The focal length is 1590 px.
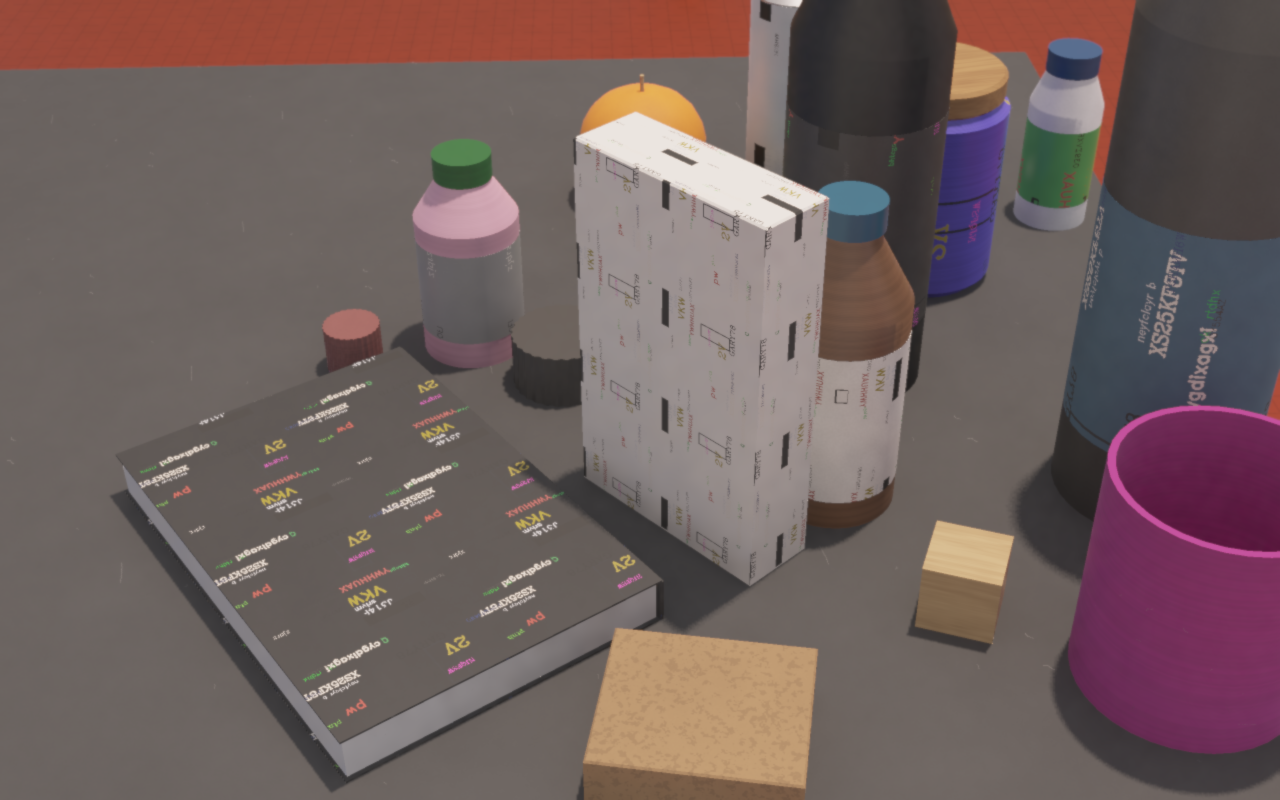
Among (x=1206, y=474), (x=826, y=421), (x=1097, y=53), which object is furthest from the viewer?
(x=1097, y=53)

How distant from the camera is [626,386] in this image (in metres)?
0.70

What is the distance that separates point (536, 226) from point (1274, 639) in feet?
1.69

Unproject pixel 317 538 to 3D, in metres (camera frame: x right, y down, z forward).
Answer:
(-0.139, 0.060, 0.687)

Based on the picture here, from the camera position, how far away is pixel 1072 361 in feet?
2.36

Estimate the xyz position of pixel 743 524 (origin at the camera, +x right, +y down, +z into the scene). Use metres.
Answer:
(0.044, 0.053, 0.678)

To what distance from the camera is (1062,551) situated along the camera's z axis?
28.03 inches

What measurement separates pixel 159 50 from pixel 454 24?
59.3 centimetres

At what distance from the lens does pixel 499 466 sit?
72.8 cm

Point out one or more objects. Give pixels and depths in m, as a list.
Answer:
- box [700, 720]: 0.598 m
- bottle [468, 258]: 0.795 m

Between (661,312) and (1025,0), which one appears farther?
(1025,0)

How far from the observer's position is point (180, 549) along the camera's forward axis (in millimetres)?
703

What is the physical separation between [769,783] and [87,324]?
492mm

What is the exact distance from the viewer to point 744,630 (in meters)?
0.67

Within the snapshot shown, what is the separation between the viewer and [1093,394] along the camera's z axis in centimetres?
70.1

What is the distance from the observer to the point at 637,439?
0.71 meters

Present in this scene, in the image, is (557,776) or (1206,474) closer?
(557,776)

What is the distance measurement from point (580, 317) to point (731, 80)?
18.64 inches
